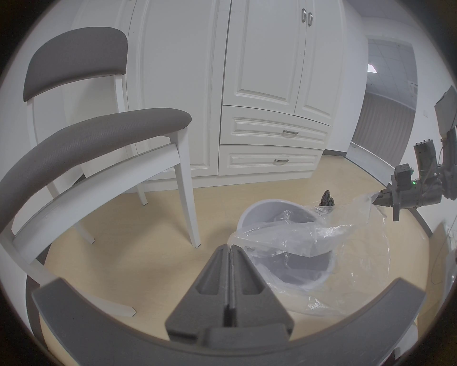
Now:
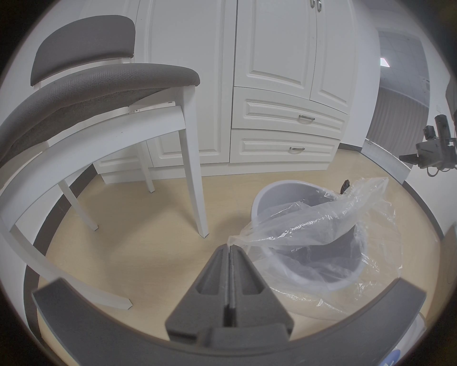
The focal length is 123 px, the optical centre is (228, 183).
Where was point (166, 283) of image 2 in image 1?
[165, 291]
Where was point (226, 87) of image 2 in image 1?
[215, 106]
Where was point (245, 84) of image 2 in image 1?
[233, 102]
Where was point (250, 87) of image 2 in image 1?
[238, 105]
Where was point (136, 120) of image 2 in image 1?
[139, 162]
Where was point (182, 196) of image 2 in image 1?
[174, 209]
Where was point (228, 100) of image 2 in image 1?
[217, 118]
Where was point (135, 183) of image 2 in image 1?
[128, 195]
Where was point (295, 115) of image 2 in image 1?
[280, 130]
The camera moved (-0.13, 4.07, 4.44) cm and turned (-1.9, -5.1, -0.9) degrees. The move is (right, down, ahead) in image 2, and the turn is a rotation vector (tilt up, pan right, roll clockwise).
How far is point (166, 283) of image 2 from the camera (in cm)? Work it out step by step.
In image 1: (165, 291)
Lens distortion: too large to triangulate
Depth ≈ 26.3 cm
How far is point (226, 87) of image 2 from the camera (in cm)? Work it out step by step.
In image 1: (215, 106)
Lens distortion: too large to triangulate
Depth ≈ 42.3 cm
